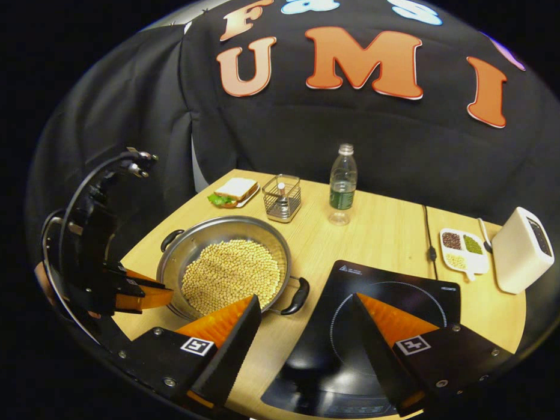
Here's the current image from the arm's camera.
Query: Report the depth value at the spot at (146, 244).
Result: The spot at (146, 244) sits about 18.6 in away.
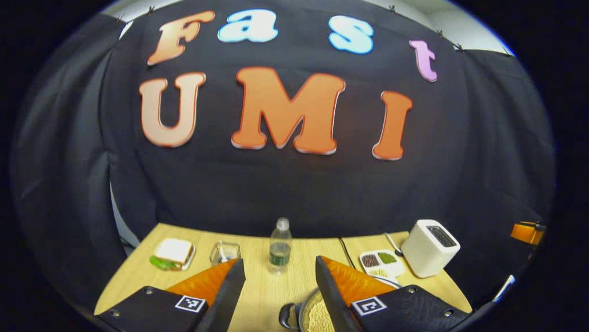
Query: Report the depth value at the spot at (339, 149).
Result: The spot at (339, 149) sits about 24.0 in away.
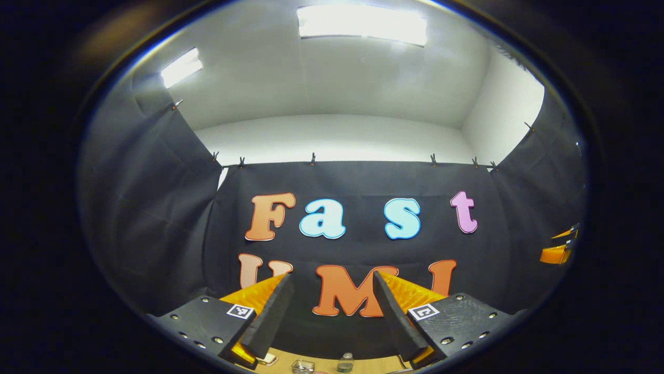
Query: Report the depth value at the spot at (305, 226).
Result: The spot at (305, 226) sits about 29.3 in away.
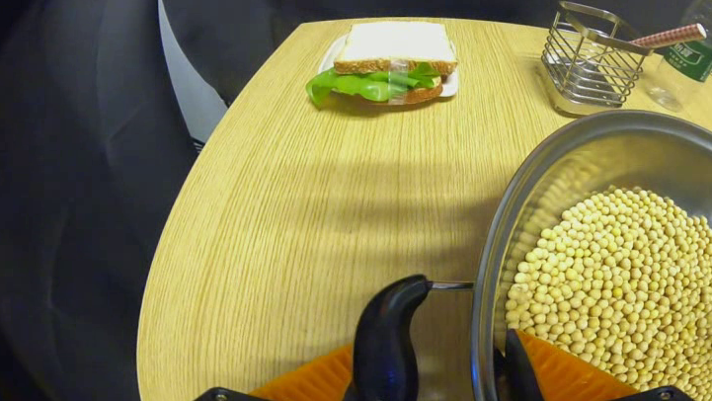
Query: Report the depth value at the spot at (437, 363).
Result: The spot at (437, 363) sits about 5.6 in away.
